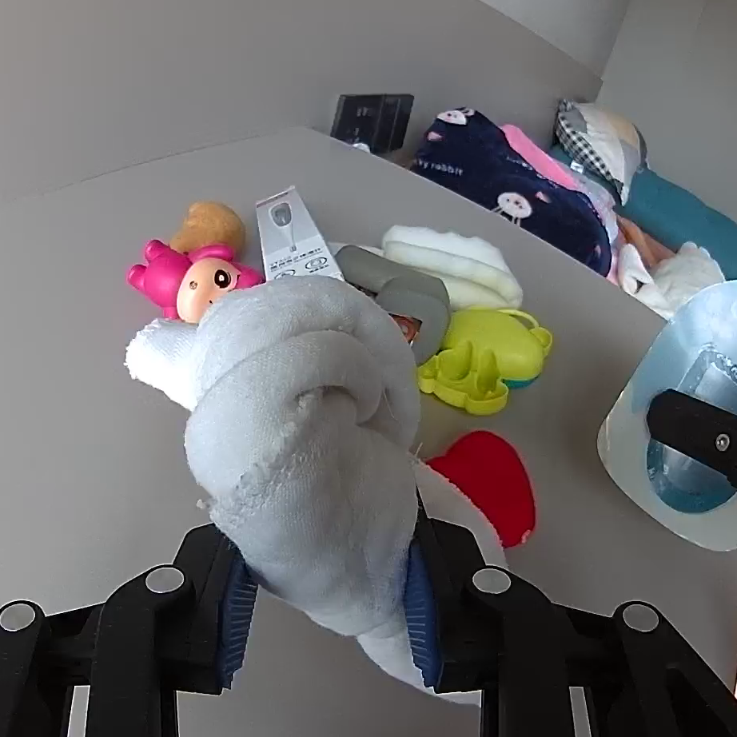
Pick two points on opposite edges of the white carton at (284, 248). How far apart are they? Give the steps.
True size: about 2.6 cm
Edge pixels: (262, 259), (320, 232)
Apparent size = sqrt((320 - 262)^2 + (259 - 232)^2) = 64 px
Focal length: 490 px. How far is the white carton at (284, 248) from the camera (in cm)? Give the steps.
Depth = focal length * true size / apparent size = 490 * 2.6 / 64 = 19.9 cm
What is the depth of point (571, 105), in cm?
143.5
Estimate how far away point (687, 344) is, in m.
0.142
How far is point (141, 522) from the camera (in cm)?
14.9
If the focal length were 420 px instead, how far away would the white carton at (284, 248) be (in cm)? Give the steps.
Depth = focal length * true size / apparent size = 420 * 2.6 / 64 = 17.1 cm
